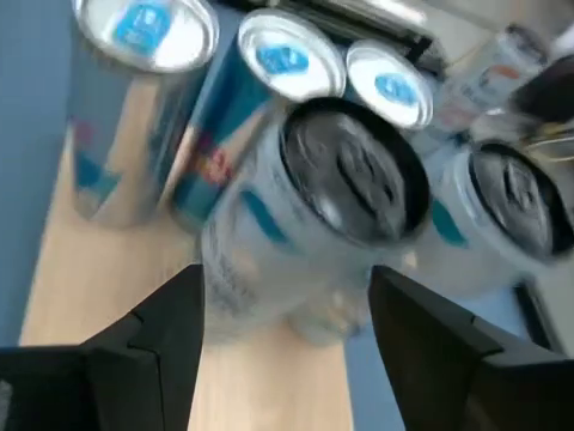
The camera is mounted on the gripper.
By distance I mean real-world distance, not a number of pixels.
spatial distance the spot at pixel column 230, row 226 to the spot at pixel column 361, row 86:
9.1 centimeters
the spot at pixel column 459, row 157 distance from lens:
16.3 centimeters
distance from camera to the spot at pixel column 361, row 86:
18.3 centimeters
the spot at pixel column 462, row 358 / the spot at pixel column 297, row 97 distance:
12.1 centimeters
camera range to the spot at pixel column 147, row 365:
5.8 centimeters
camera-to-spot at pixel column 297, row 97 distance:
16.2 centimeters
